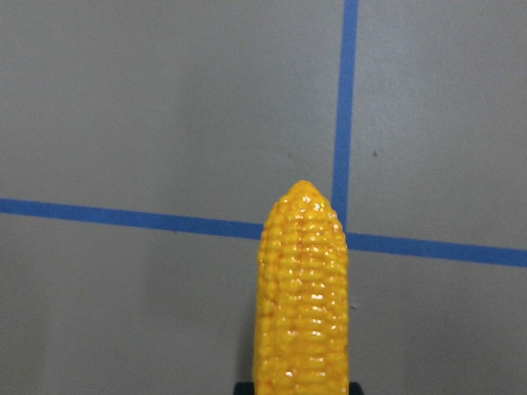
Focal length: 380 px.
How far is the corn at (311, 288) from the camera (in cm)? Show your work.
True size ~ 3.3 cm
Endpoints: (258, 288), (347, 288)
Size in the image = 347 - 258 = 89 px
Distance from the camera = focal length * true size / size in the image = 380 * 3.3 / 89 = 14.1 cm
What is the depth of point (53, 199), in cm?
25.5
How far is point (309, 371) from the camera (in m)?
0.12
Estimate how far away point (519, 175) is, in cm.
23.3
